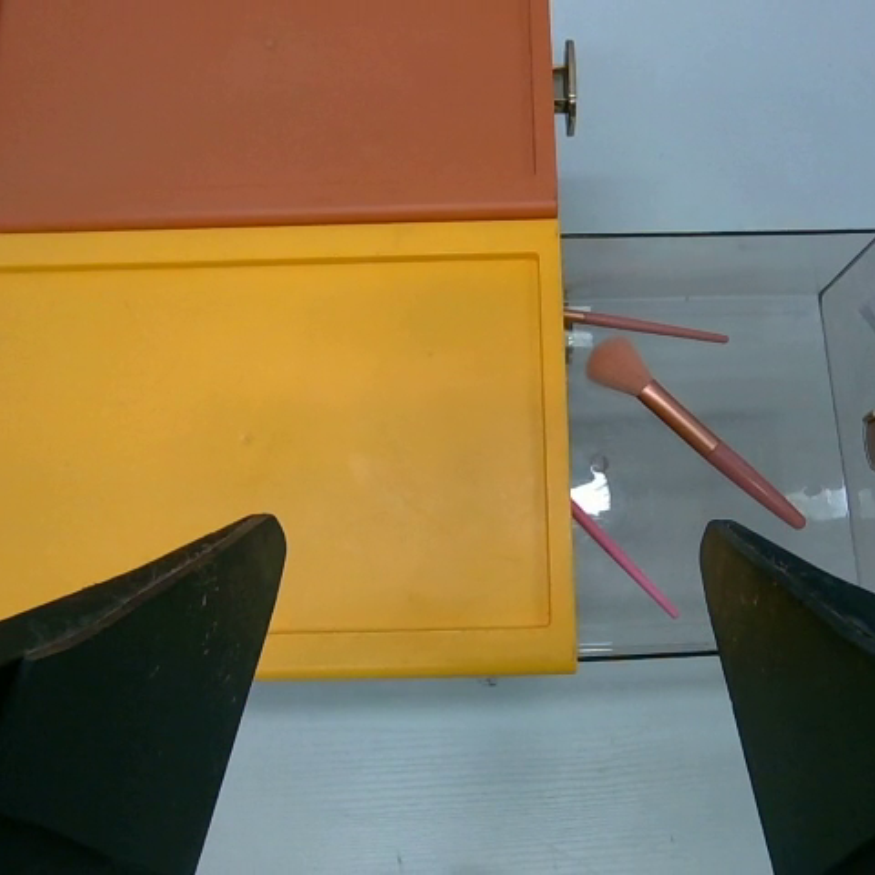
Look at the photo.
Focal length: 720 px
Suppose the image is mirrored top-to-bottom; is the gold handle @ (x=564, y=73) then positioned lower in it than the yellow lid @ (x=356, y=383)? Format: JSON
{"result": "yes"}

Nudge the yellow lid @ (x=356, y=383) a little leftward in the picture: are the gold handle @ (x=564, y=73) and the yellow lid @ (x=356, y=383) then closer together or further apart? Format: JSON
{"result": "further apart"}

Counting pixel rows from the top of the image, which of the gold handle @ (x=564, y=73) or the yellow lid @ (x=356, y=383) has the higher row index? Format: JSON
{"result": "the yellow lid"}

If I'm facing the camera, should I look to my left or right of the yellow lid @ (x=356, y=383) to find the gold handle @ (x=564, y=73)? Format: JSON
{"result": "left"}

